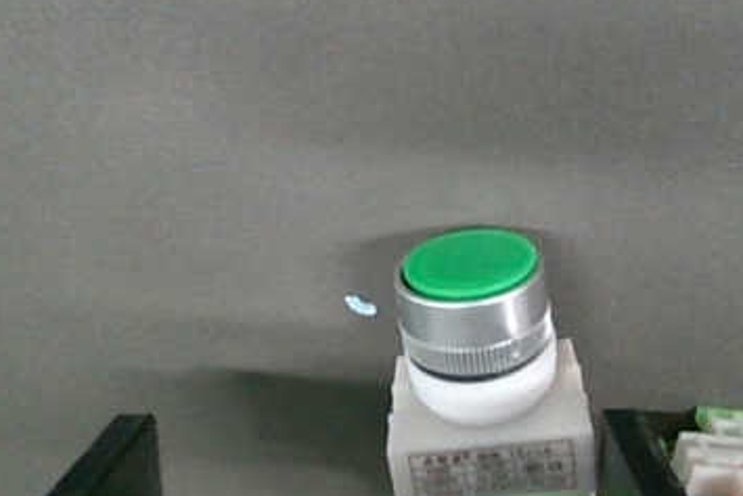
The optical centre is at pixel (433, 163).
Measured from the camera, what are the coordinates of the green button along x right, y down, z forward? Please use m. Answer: (0.007, 0.018, 0.142)
